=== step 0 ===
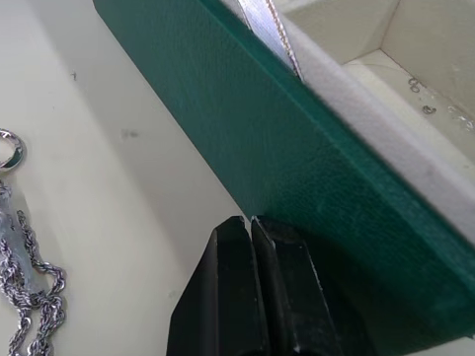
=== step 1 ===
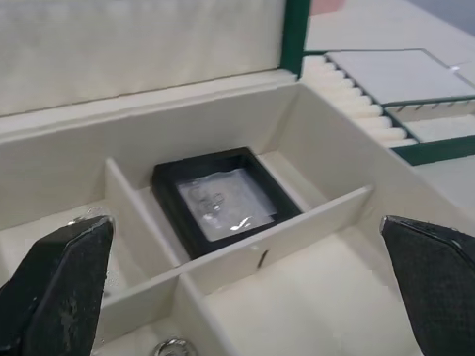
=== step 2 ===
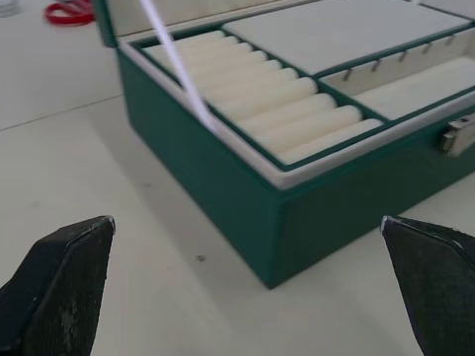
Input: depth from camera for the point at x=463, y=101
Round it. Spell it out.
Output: nineteen centimetres
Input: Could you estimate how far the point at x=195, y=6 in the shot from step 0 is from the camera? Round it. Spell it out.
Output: eight centimetres
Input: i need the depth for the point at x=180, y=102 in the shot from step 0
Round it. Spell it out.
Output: twelve centimetres
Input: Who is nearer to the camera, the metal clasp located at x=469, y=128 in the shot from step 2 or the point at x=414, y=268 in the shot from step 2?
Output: the point at x=414, y=268 in the shot from step 2
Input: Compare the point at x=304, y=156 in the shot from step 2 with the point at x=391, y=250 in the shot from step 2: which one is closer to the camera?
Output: the point at x=391, y=250 in the shot from step 2
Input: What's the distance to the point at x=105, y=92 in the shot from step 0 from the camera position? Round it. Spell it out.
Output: fifteen centimetres
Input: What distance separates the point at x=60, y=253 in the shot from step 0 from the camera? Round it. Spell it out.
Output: eleven centimetres
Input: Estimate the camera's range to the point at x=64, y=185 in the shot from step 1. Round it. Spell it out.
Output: twenty centimetres
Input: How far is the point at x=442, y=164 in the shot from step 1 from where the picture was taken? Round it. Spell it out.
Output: thirty-five centimetres
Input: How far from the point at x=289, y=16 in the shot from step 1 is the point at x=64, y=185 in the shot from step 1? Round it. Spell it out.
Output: eighteen centimetres
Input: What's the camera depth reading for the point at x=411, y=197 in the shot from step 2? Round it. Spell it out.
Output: twenty-one centimetres
